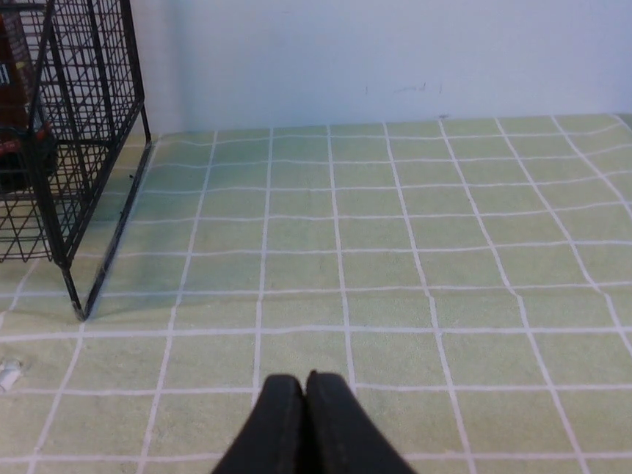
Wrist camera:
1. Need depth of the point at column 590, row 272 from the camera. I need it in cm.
about 41.0cm
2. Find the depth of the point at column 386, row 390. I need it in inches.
about 12.6in
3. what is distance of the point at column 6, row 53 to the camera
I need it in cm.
about 36.8cm
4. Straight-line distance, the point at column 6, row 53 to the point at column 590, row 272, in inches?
about 14.3in
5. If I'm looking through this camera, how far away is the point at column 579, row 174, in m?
about 0.514m
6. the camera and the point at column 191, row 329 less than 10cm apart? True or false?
false
